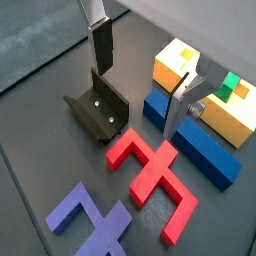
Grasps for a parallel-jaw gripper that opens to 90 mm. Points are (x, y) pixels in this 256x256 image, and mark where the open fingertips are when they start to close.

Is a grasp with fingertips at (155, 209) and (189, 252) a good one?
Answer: Yes

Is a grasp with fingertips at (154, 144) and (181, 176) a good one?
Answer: No

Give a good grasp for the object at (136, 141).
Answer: [[133, 167], [160, 205]]

